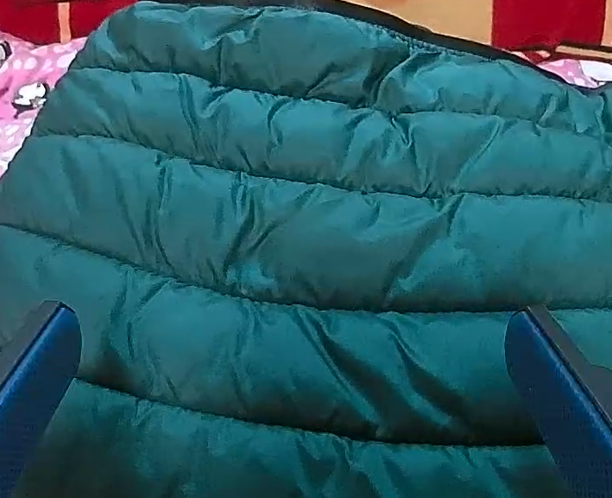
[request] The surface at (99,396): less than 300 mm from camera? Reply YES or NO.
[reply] YES
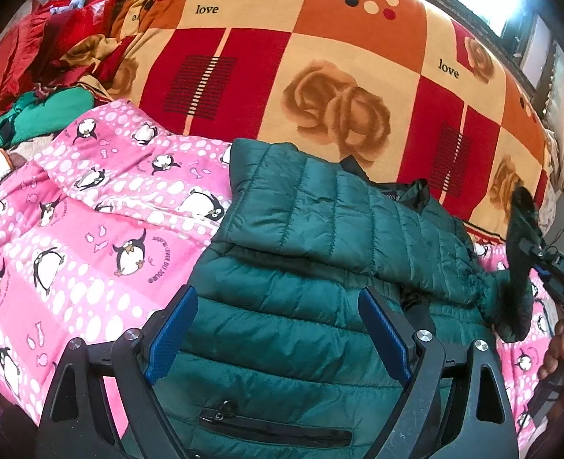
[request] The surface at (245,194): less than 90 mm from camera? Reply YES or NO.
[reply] NO
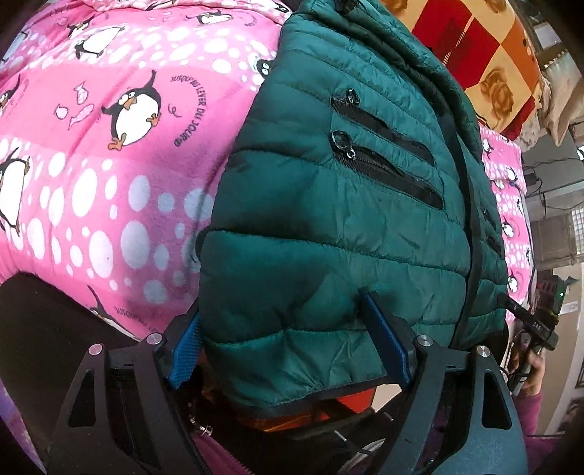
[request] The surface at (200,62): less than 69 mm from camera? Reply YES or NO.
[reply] NO
